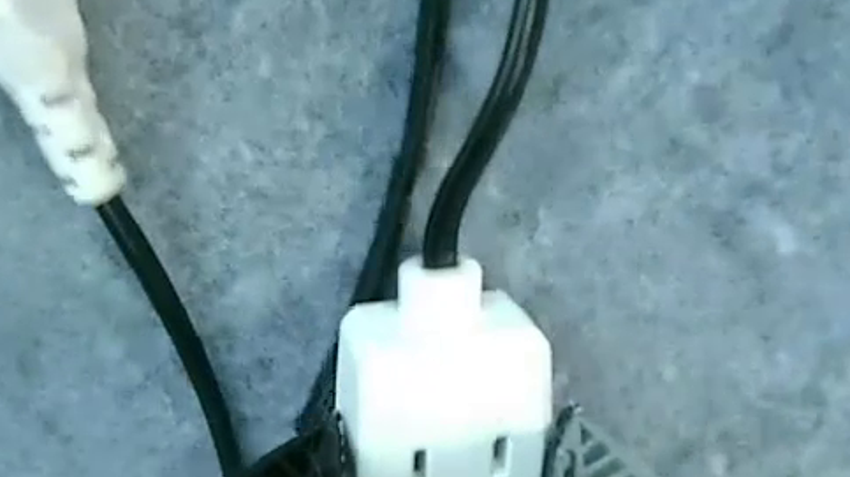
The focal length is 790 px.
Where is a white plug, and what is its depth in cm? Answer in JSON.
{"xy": [444, 366], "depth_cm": 11.2}
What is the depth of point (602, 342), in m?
0.130
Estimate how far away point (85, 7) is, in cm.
10.8
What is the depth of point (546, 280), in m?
0.126
